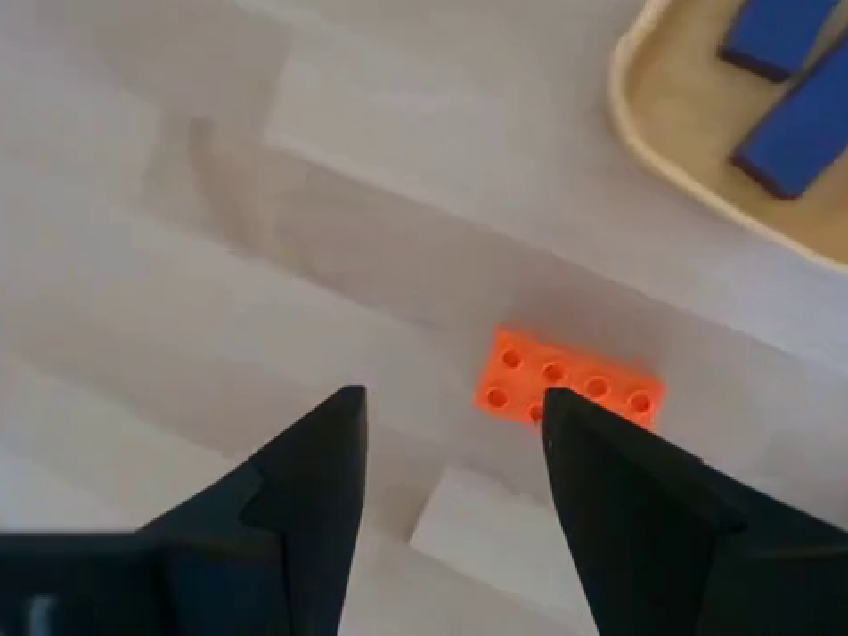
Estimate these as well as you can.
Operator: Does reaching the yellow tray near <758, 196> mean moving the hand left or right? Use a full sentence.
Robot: In the photo, the yellow tray near <758, 196> is found to the right of the gripper.
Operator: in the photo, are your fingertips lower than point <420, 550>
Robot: No.
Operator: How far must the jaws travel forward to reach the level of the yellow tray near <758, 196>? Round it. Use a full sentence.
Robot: The remaining forward travel before the fingers are even with the yellow tray near <758, 196> is 4 inches.
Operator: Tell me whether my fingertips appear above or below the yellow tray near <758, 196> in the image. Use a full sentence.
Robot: The fingertips appear below the yellow tray near <758, 196> in the image.
